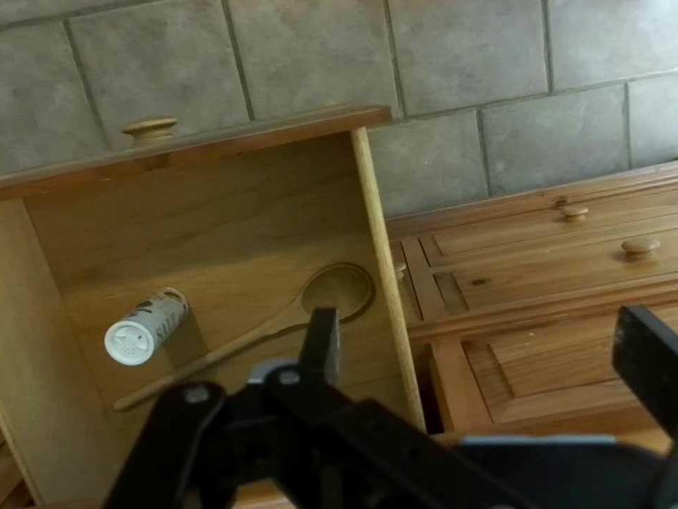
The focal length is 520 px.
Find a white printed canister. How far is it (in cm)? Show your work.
Position in the image: (140, 331)
Endpoints: (131, 310), (163, 342)
Size in pixels = sqrt((163 - 131)^2 + (342 - 310)^2) = 45 px
Actual size ≈ 3.8 cm
Distance = focal length * actual size / size in pixels = 520 * 3.8 / 45 = 43.9 cm
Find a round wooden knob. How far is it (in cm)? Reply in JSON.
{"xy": [150, 131], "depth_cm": 41.4}
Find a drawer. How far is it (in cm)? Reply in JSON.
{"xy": [545, 380], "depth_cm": 46.2}
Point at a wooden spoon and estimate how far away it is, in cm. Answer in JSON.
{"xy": [338, 288], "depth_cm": 52.4}
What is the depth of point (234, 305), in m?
0.53
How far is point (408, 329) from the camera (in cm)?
59.5
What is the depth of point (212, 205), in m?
0.50
